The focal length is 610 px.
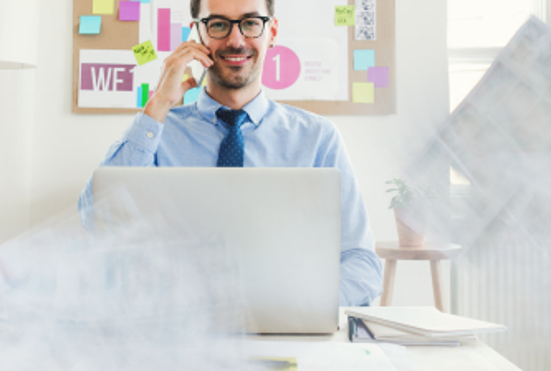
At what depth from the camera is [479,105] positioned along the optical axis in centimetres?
59

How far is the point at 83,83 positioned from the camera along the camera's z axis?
262 cm

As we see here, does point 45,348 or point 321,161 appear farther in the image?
point 321,161

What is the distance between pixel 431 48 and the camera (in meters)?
2.72

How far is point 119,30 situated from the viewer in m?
2.62

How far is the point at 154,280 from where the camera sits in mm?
655

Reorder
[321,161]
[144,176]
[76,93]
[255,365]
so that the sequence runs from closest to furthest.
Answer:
[255,365]
[144,176]
[321,161]
[76,93]

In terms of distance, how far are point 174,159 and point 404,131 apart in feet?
3.97

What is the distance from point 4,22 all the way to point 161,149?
2.37 ft

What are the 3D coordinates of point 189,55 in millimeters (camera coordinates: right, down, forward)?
(-244, -369, 1697)

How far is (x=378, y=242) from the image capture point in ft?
8.47

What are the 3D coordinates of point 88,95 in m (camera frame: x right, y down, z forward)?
(-0.83, -0.40, 2.63)

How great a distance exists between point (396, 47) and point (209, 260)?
85.4 inches

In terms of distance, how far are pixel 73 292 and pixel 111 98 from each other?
84.7 inches

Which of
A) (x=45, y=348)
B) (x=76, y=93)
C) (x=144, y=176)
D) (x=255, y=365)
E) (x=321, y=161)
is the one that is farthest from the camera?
(x=76, y=93)

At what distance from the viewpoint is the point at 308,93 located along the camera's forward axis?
2.70m

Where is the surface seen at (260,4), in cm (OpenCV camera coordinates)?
(-4, -53, 176)

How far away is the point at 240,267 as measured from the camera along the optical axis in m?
0.89

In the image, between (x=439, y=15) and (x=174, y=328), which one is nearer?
(x=174, y=328)

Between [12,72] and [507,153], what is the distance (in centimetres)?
244

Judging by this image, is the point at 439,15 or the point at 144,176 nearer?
the point at 144,176

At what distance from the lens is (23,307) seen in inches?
23.3

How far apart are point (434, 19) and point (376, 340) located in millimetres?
2044
